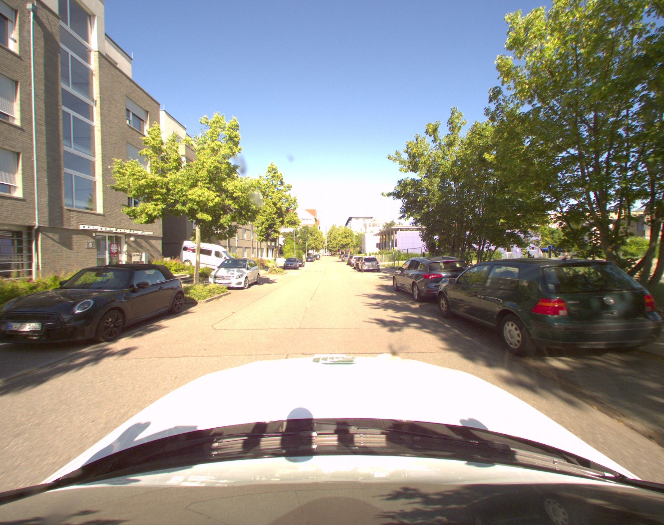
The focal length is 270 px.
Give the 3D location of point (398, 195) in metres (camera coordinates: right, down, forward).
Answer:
(4.25, -4.30, 17.12)

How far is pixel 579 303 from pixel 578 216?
23.1 feet

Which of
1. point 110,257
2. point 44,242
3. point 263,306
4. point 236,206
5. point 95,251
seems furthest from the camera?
point 110,257

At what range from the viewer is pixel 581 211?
332 inches

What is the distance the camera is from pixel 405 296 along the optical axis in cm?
1012

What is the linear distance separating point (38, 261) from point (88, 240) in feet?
8.25

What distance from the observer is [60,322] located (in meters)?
4.64

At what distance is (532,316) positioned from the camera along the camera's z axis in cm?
376

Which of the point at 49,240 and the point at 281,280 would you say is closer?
the point at 49,240

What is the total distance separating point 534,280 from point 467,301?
1.59m

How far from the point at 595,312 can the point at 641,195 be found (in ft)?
24.0

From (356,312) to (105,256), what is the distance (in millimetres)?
15371

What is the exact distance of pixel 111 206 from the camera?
49.8ft

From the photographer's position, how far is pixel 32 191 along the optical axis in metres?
11.1

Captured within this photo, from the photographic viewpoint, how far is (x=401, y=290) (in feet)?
38.0

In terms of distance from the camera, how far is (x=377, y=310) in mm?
7650

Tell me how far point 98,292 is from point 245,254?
136ft

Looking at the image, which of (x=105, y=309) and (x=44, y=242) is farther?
(x=44, y=242)

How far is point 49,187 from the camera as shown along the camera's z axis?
11.7 metres

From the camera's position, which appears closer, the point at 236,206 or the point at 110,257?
the point at 236,206

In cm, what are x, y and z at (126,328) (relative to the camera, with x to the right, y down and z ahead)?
(-452, 143, 588)

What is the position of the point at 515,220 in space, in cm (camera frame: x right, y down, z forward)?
(823, -187, 1197)

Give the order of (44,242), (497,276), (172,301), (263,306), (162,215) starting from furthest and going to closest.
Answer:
(44,242), (162,215), (263,306), (172,301), (497,276)
